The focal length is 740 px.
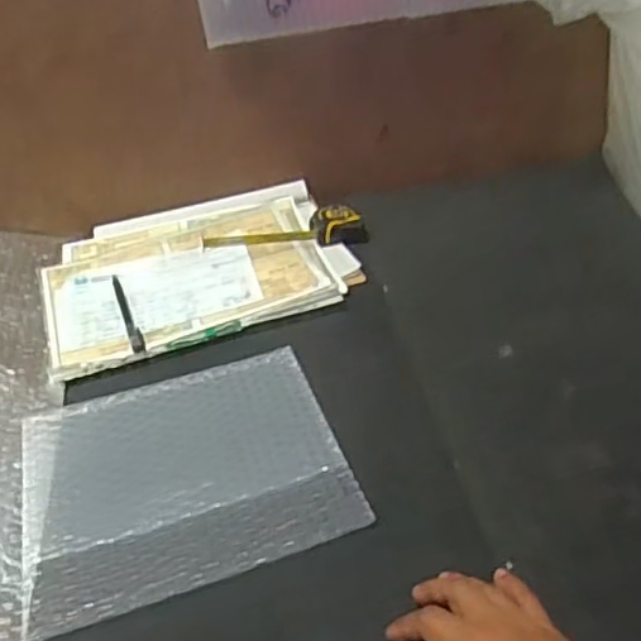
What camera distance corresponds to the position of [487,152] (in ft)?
3.415

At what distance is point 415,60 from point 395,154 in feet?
0.441

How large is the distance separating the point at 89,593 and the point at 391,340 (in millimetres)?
363

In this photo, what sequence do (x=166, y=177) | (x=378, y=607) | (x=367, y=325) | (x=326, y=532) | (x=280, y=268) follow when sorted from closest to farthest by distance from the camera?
(x=378, y=607) < (x=326, y=532) < (x=367, y=325) < (x=280, y=268) < (x=166, y=177)

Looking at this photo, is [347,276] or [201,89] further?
[201,89]

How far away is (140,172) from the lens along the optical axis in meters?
0.965

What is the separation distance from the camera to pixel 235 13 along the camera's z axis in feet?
2.904

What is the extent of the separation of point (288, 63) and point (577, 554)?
2.226 ft

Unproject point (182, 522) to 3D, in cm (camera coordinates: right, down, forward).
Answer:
(-10.5, 15.4, 56.5)

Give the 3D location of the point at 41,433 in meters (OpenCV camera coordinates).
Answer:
(-0.249, 0.101, 0.670)

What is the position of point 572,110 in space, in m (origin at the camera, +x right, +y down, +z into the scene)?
(0.347, -0.289, 1.008)

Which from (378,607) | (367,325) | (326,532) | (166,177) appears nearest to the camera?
(378,607)

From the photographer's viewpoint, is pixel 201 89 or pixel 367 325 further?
pixel 201 89

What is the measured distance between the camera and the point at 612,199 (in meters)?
0.982

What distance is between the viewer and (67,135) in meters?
0.928

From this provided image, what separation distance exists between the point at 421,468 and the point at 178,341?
1.008 feet

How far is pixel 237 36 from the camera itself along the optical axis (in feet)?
2.950

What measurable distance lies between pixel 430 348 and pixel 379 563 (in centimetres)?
26.8

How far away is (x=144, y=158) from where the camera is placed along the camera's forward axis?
3.148 ft

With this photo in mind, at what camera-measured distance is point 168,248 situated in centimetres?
91.4

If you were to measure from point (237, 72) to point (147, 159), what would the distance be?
0.526ft

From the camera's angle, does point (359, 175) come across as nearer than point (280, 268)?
No

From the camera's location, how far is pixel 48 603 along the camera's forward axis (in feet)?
1.712
